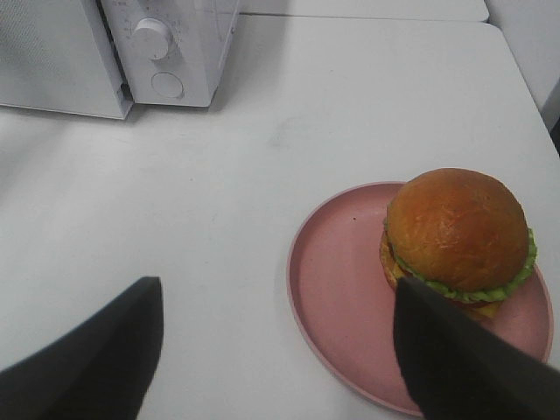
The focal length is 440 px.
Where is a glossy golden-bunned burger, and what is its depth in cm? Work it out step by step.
Position in the image: (456, 241)
Edge pixels: (386, 210), (533, 267)
Apparent size = sqrt((533 - 386)**2 + (267 - 210)**2) = 158 px
Real size ~ 10.9 cm
Distance = focal length * real size / apparent size = 440 * 10.9 / 158 = 30.4 cm
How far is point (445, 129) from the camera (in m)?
0.514
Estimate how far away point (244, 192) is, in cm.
45.5
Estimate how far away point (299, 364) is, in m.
0.341
